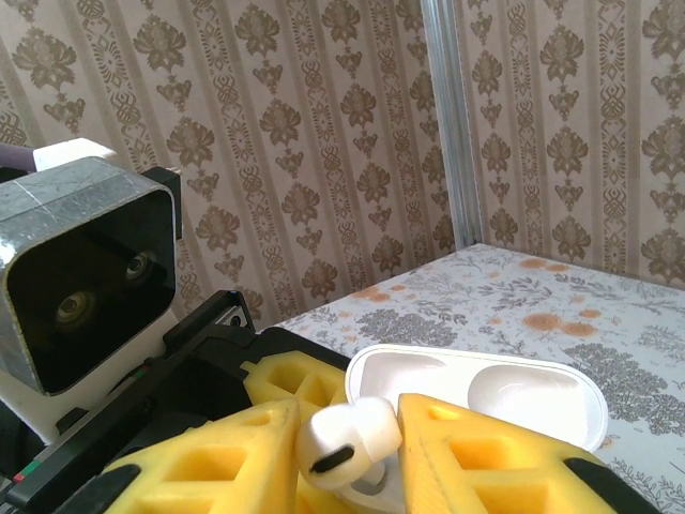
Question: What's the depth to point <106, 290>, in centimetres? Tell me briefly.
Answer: Relative to the camera, point <106, 290> sits at a depth of 9.5 cm.

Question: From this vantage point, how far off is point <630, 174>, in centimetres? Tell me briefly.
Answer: The z-distance from the camera to point <630, 174> is 54.2 cm.

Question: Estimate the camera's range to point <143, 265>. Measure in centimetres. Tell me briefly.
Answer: The camera is separated from point <143, 265> by 10.3 cm.

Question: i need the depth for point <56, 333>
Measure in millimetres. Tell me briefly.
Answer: Point <56, 333> has a depth from the camera of 87 mm.

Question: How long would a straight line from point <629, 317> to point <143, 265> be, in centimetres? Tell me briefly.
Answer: The Euclidean distance from point <629, 317> to point <143, 265> measures 51.4 cm.

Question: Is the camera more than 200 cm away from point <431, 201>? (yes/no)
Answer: No

